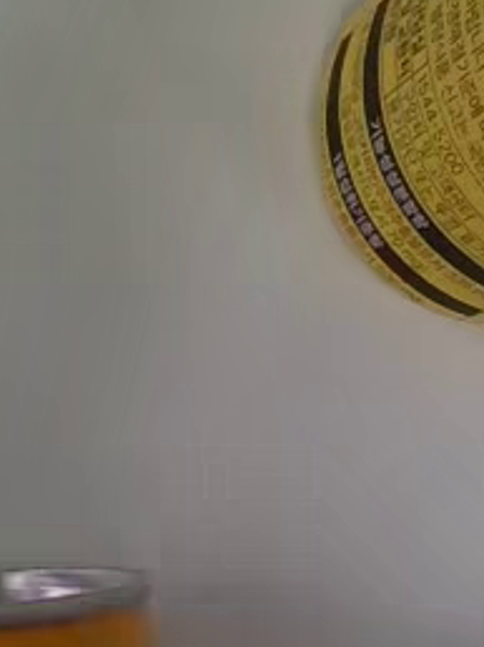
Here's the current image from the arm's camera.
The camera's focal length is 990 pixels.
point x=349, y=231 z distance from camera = 17 cm
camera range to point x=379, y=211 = 16 cm
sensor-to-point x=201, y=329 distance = 17 cm
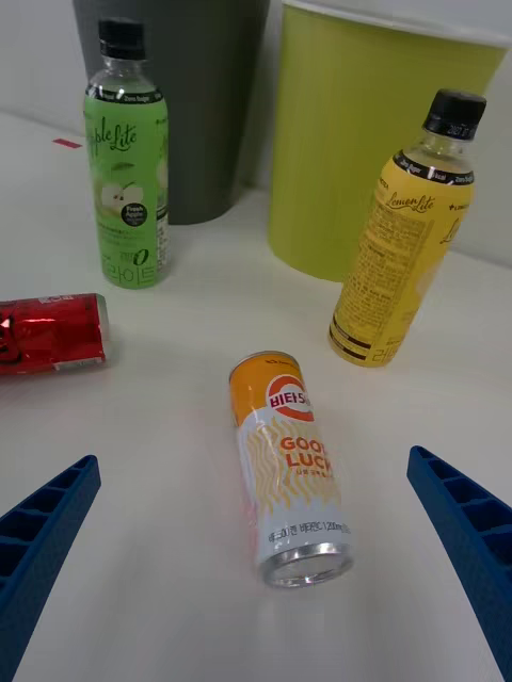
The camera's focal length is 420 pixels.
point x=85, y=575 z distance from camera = 22 cm
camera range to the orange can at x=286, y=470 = 22 cm
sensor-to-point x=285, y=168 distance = 42 cm
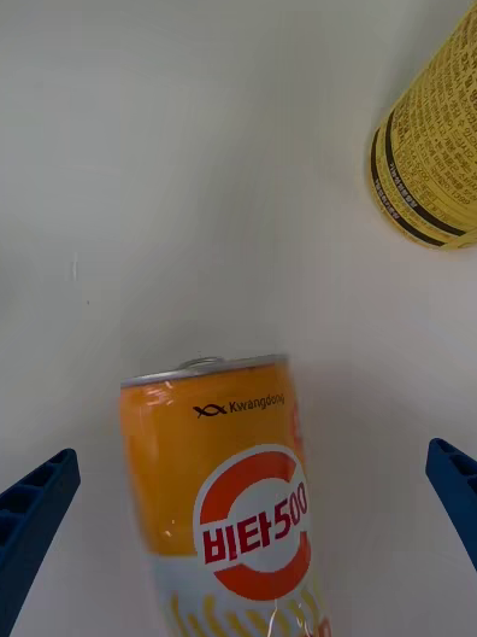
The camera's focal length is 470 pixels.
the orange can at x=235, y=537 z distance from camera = 11 cm
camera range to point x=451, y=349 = 18 cm
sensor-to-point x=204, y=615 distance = 11 cm
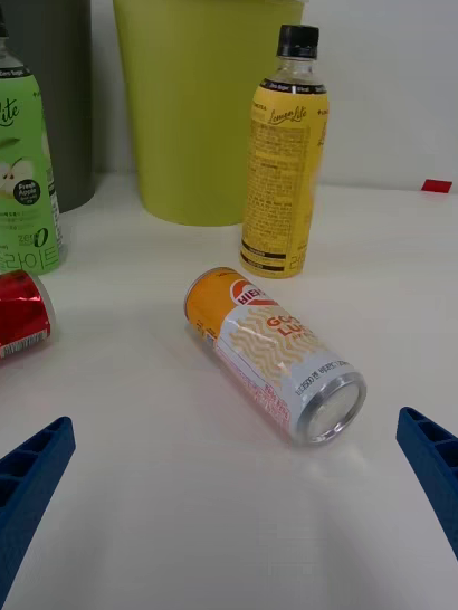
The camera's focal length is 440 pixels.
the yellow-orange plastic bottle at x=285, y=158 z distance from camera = 35 cm
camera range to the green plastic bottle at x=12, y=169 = 34 cm
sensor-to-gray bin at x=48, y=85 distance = 44 cm
